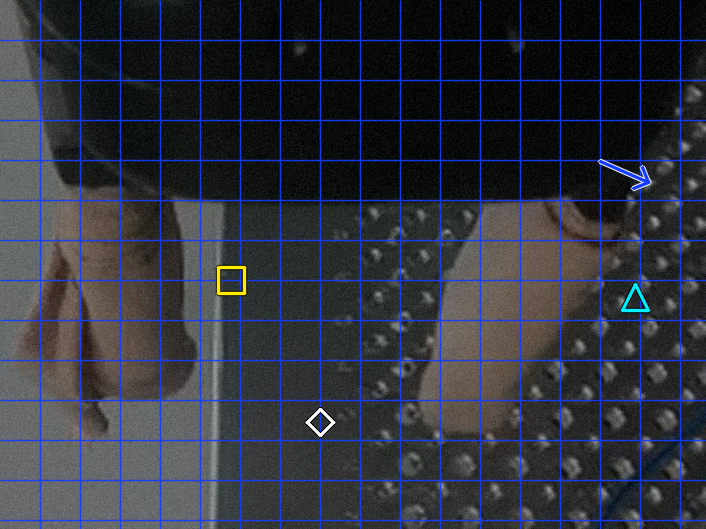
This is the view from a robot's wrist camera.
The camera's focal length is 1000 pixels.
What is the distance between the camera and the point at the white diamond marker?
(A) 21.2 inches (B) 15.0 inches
(B) 15.0 inches
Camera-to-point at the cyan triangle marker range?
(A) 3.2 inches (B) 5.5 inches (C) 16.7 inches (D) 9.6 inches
(C) 16.7 inches
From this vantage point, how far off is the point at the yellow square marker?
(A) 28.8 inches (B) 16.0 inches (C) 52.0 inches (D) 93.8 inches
(B) 16.0 inches
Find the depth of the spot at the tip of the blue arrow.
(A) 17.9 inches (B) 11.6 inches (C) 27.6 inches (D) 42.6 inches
(A) 17.9 inches
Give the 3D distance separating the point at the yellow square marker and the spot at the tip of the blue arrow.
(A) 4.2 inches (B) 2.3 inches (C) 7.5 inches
(C) 7.5 inches
